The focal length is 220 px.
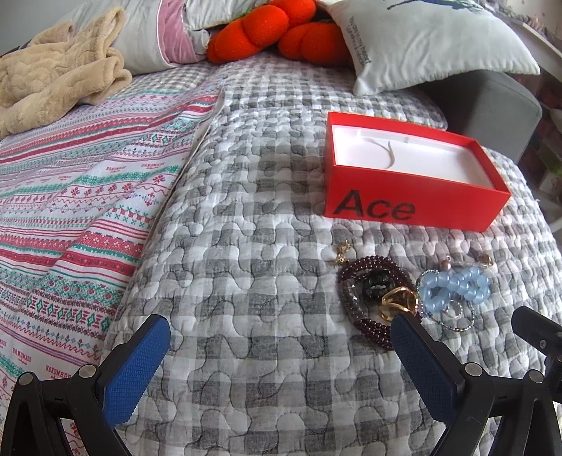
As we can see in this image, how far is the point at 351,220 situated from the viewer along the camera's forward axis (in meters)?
0.23

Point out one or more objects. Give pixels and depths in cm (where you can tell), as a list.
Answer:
- grey checked quilt (246, 246): 20.5 cm
- dark red bead bracelet (365, 302)

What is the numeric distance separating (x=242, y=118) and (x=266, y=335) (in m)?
0.30

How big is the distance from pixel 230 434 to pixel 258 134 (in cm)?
30.9

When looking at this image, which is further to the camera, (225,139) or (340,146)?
(225,139)

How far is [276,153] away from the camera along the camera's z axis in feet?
0.92

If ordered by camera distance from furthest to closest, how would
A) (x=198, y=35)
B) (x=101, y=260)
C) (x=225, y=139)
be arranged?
(x=198, y=35)
(x=225, y=139)
(x=101, y=260)

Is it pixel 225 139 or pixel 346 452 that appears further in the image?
pixel 225 139

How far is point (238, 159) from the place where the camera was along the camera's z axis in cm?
27.6

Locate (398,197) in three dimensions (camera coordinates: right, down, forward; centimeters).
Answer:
(9.6, -3.1, 19.7)

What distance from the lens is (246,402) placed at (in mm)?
131

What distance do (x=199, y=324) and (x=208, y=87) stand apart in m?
0.47

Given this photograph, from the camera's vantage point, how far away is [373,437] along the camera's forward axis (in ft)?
0.38

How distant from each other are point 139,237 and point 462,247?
35.0cm

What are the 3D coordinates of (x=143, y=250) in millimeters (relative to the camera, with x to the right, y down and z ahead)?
(-154, 16, 260)

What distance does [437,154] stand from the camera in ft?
0.76

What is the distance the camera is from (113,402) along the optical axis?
0.05 meters

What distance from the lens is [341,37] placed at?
45.8 centimetres
